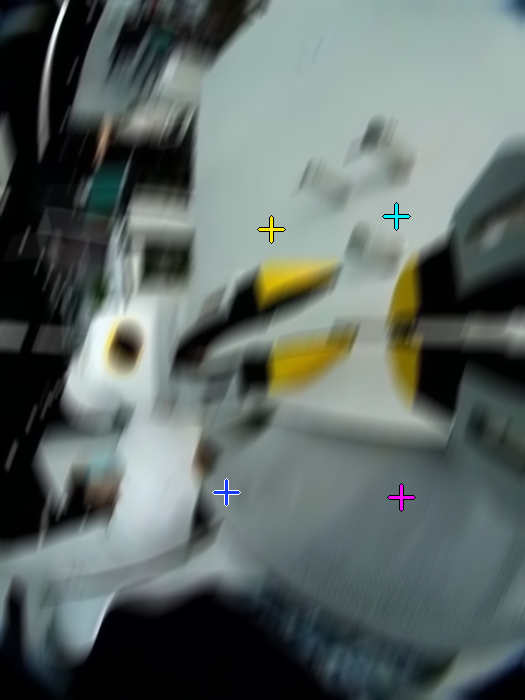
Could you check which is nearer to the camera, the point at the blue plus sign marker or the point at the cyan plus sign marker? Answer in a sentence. The nearer to the camera, of the point at the blue plus sign marker and the point at the cyan plus sign marker, is the point at the cyan plus sign marker.
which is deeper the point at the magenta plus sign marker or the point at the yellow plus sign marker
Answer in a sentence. Measured from the camera, the farther of the point at the magenta plus sign marker and the point at the yellow plus sign marker is the point at the yellow plus sign marker.
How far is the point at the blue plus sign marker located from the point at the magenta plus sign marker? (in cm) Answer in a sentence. Going straight from the point at the blue plus sign marker to the point at the magenta plus sign marker covers 19.9 centimetres.
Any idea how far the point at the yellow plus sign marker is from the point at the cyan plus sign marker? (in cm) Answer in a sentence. The segment joining the point at the yellow plus sign marker and the point at the cyan plus sign marker has a length of 19.3 centimetres.
